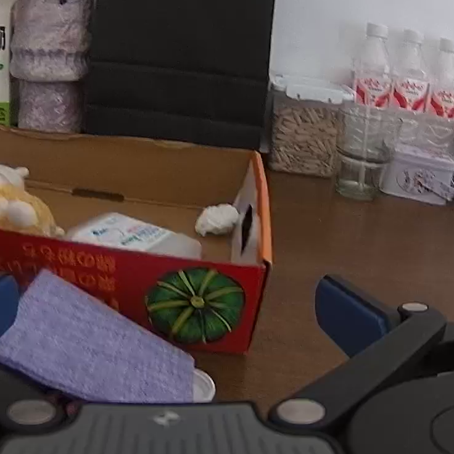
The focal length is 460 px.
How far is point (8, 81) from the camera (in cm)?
71.6
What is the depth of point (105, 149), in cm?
49.3
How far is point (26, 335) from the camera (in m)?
0.201
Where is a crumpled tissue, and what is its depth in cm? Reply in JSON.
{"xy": [217, 218], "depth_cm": 43.0}
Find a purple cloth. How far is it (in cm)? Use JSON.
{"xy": [94, 346], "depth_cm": 21.6}
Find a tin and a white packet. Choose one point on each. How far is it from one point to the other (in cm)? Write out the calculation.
Tin: pixel (417, 177), depth ~ 56.8 cm
White packet: pixel (134, 235), depth ~ 33.5 cm
Difference across the image ~ 37.1 cm
Depth difference = 56.8 - 33.5 = 23.3 cm
Total distance = sqrt(difference across the image**2 + depth difference**2) = sqrt(37.1**2 + 23.3**2) = 43.8 cm
